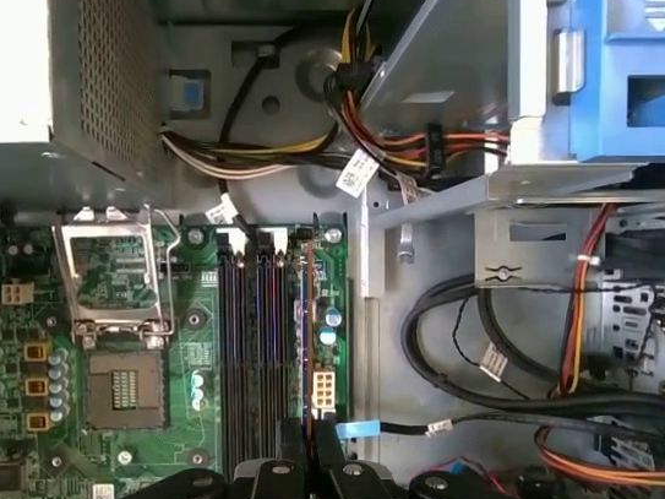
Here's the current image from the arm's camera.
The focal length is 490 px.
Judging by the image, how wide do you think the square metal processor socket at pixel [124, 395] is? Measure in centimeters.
about 4.0 cm

